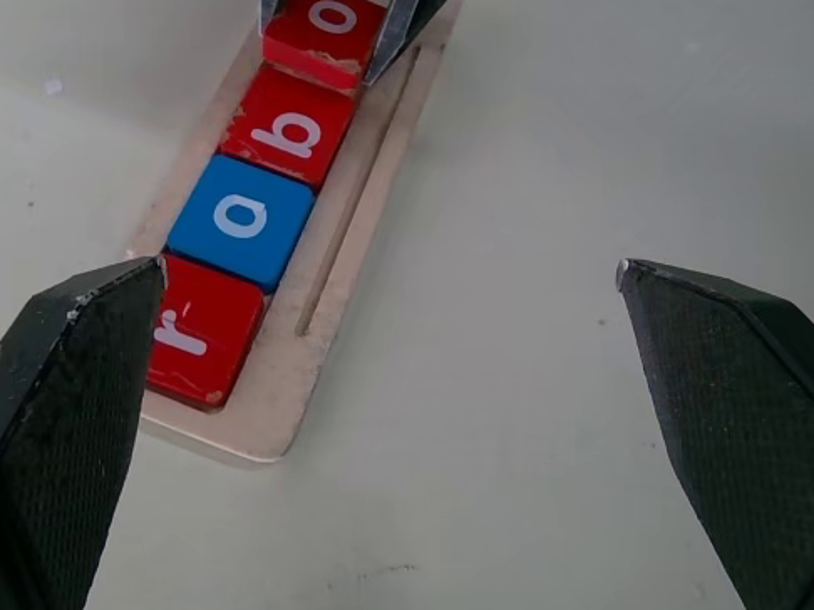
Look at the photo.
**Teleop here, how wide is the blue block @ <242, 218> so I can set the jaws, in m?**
Probably around 0.031 metres.

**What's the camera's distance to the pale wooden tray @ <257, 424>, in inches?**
The pale wooden tray @ <257, 424> sits about 6.3 inches away.

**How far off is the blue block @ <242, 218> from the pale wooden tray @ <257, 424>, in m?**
Close to 0.054 metres.

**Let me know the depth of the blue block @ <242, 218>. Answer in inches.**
About 7.1 inches from the camera.

